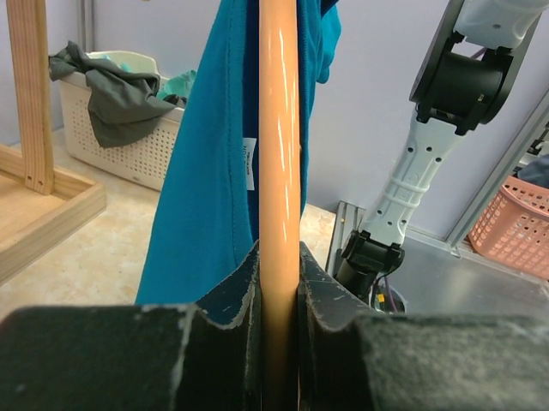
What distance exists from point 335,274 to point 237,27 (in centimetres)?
53.9

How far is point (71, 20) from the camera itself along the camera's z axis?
78.6 cm

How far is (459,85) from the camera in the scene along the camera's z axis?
1.178 feet

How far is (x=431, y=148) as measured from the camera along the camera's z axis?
0.404 m

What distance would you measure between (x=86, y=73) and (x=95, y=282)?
36.5 centimetres

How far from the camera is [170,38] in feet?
2.617

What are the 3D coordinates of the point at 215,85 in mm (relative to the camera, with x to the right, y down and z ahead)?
(-30, -57, 156)

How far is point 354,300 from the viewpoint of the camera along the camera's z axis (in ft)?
0.273

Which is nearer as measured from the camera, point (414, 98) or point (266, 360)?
point (266, 360)

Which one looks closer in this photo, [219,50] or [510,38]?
[219,50]

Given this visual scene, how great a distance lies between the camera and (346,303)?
80 mm

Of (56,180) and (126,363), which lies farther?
(56,180)

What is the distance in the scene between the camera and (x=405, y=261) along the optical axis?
2.403 feet

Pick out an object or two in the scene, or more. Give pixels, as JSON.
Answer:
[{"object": "hanger", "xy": [279, 128]}]

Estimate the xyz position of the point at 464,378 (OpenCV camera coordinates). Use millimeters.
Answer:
(17, 16, 31)

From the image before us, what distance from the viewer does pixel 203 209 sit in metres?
0.175

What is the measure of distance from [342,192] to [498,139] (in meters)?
0.364

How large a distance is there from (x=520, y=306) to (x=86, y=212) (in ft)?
2.882
